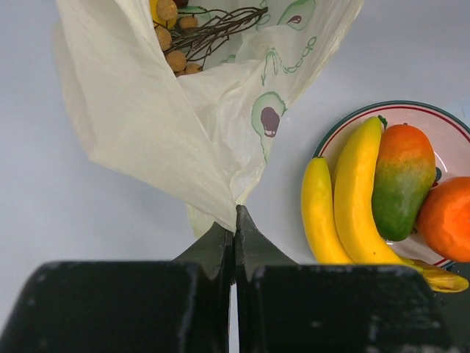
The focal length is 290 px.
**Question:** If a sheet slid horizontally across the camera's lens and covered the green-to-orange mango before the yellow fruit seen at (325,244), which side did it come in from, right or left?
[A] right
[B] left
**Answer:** A

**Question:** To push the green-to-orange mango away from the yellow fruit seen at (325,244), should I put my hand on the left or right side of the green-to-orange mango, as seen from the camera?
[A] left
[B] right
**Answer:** A

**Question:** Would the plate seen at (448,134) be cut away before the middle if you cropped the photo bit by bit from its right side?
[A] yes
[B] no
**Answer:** A

